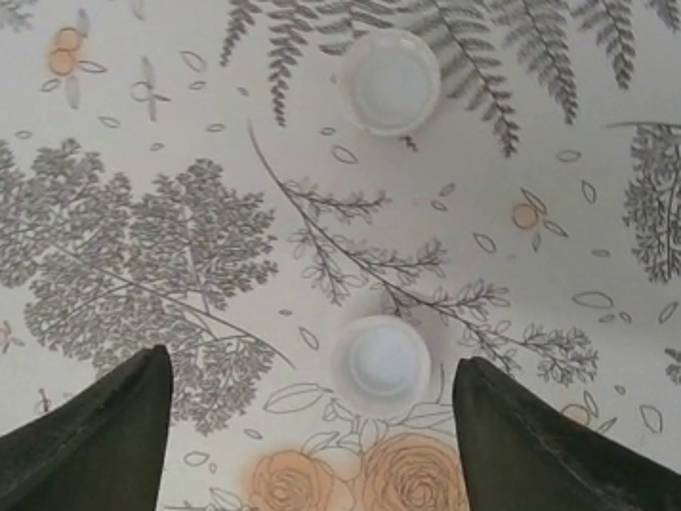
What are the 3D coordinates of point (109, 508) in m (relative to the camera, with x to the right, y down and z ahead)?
(-0.032, 0.035, 0.103)

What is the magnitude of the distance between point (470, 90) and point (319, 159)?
0.051 metres

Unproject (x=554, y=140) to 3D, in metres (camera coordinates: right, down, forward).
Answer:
(0.063, -0.034, 0.226)

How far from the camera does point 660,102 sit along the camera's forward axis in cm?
22.0

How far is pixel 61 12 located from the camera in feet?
0.838

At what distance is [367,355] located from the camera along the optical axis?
23.3cm

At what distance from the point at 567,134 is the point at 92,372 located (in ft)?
0.572

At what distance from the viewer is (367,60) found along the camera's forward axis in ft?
0.746

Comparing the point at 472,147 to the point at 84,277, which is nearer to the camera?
the point at 472,147

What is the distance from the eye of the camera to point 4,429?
264 millimetres

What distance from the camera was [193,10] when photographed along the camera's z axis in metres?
0.246

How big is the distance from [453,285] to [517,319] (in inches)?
0.87

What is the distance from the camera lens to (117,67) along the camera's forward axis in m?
0.252

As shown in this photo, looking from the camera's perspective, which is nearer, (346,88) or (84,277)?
(346,88)

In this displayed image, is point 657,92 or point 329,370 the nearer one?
point 657,92

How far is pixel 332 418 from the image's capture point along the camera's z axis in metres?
0.241

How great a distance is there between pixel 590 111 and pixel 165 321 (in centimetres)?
15.0

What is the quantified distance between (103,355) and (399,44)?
142mm

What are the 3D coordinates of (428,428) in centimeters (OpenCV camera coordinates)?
(2.7, 5.4, 23.5)

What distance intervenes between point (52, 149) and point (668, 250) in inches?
7.94

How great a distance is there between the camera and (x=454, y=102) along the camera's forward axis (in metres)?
0.231
